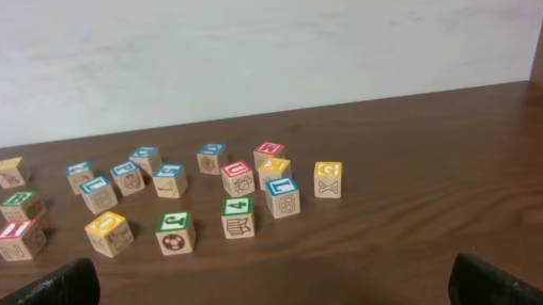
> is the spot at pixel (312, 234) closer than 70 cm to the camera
yes
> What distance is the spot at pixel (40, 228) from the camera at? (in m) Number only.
0.364
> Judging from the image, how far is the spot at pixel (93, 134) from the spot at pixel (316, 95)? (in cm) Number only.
40.5
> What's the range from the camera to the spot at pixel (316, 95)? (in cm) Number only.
63.0
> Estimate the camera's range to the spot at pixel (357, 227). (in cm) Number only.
35.2
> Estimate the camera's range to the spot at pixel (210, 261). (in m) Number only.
0.328
